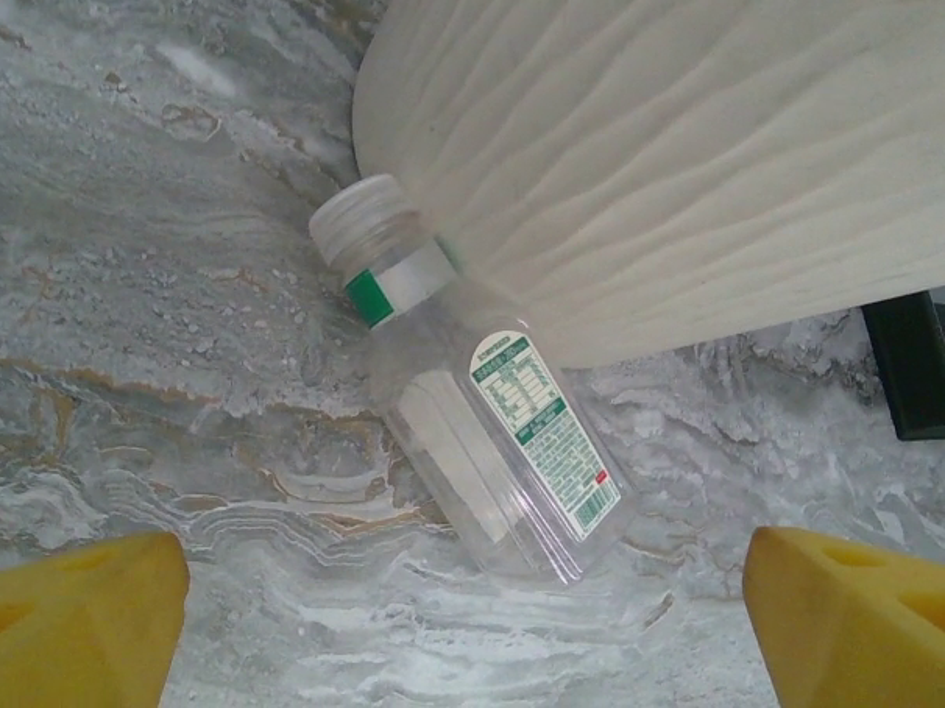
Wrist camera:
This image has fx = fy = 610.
**With 30 centimetres more along my pointing direction, would I still be short of the labelled bottle near (488, 423)? (yes/no)**
no

**Sideways move to line up with the labelled bottle near (488, 423), please. Measure in centimeters. Digits only. Count right as positive.**
1.0

